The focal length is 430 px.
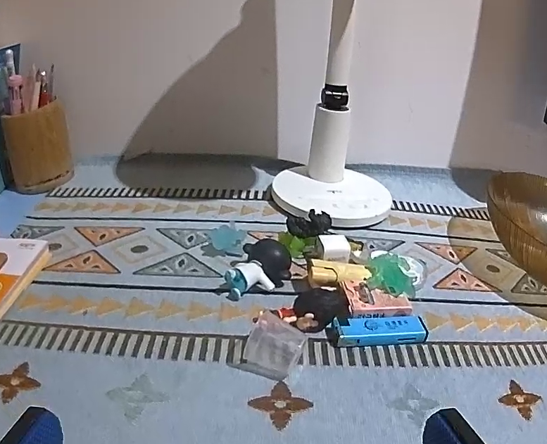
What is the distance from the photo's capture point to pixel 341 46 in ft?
1.639

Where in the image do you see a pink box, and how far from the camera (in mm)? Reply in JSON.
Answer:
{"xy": [375, 302], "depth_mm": 357}

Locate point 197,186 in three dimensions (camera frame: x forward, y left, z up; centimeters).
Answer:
(57.8, 10.1, 4.8)

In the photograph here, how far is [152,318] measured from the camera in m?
0.347

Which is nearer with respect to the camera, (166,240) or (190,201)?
(166,240)

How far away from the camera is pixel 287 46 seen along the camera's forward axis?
0.568m

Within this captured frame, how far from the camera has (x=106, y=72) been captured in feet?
1.885

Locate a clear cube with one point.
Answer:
(273,352)

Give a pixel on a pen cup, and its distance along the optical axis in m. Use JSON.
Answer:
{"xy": [37, 144], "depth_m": 0.521}

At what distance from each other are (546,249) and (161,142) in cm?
52.9

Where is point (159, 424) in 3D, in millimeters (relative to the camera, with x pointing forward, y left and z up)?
(255, 74, -132)

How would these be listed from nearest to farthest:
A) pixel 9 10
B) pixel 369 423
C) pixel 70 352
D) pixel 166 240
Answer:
pixel 369 423 → pixel 70 352 → pixel 166 240 → pixel 9 10

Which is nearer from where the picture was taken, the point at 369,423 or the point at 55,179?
the point at 369,423

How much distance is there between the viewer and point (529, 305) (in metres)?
0.403

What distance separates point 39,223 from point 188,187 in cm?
20.0

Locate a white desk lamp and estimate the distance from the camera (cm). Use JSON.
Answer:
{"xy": [333, 183], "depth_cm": 57.5}

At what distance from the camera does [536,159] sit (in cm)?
63.7

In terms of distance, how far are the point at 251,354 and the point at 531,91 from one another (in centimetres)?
59.6

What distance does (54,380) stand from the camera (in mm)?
275

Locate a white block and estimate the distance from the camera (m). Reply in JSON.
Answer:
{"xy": [333, 246], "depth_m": 0.420}

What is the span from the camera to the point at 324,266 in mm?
387

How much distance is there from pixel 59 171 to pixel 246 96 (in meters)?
0.286
